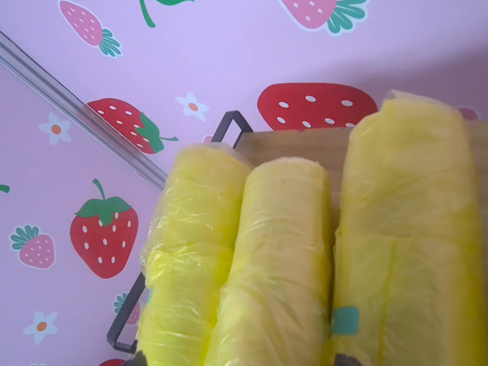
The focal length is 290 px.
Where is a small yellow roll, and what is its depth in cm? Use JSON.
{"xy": [264, 362], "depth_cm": 10.6}
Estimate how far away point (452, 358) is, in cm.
8.7
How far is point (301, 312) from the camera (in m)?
0.11
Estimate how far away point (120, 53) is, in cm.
47.4
